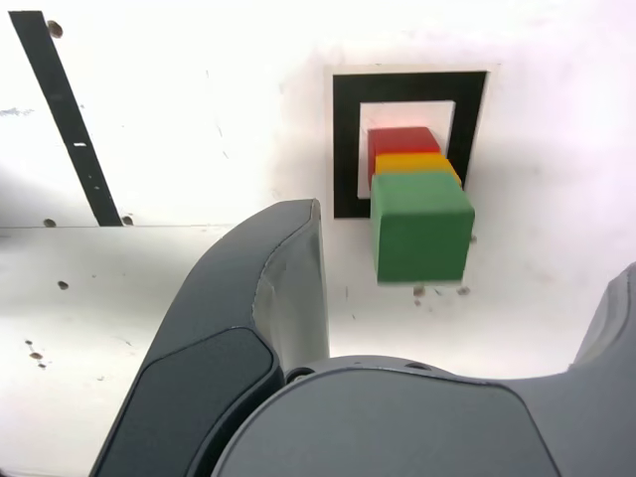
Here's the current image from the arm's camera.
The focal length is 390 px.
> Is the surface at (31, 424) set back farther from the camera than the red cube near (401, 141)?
yes
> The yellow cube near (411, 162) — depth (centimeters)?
about 21.9 cm
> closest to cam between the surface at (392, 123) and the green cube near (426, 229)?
the green cube near (426, 229)
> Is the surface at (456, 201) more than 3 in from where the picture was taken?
yes
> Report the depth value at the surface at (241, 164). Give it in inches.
about 11.0 in
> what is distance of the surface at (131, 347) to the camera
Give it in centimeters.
about 39.2 cm
